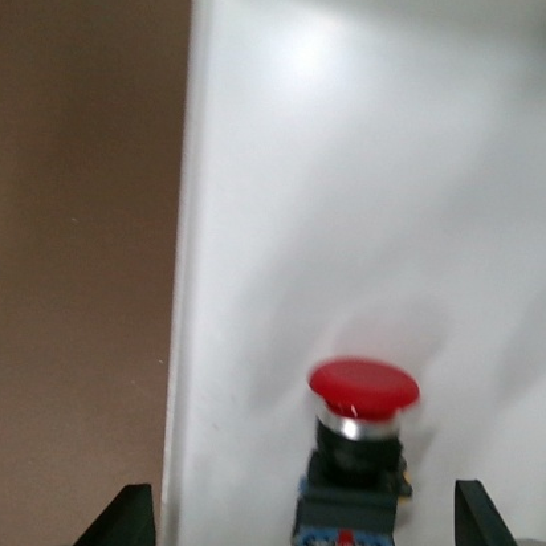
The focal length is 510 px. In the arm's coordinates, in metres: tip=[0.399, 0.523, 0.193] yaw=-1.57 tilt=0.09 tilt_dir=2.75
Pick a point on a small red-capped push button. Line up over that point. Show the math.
Small red-capped push button: at (359, 388)
Spot straight below the gripper: (323, 373)
Gap right in the picture ≈ 0.020 m
Gap up in the picture ≈ -0.005 m
Picture right, in the arm's axes = (cos(yaw), sin(yaw)) = (cos(-1.57), sin(-1.57)) = (0.001, -1.000)
Picture up, in the arm's axes = (-sin(yaw), cos(yaw)) = (1.000, 0.001)
Move = gap right × picture right + gap up × picture up = 0.020 × (0.001, -1.000) + (-0.005) × (1.000, 0.001) = (-0.005, -0.020) m
Target = tip + move = (0.399, 0.523) + (-0.005, -0.020) = (0.394, 0.503) m
Length of the move = √((-0.005)² + (-0.020)²) = 0.021 m
Already lined up (within 0.02 m)? 0.021 ≥ 0.02, so no
